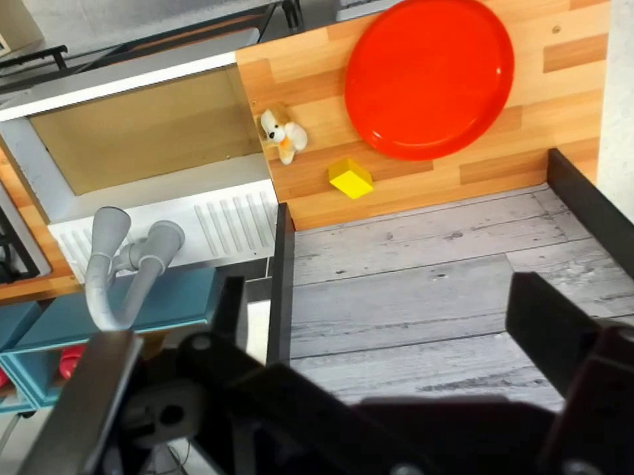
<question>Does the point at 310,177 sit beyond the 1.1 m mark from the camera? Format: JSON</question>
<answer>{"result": false}</answer>
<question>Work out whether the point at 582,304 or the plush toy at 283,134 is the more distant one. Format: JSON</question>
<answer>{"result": "plush toy at 283,134"}</answer>
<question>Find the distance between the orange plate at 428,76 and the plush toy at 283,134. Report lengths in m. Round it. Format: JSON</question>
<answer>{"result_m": 0.17}</answer>
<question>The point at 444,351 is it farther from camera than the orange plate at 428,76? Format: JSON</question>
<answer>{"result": false}</answer>
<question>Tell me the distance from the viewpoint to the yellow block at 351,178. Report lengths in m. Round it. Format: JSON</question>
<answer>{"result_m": 0.57}</answer>
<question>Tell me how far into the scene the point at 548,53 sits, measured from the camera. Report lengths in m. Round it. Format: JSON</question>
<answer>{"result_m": 0.53}</answer>
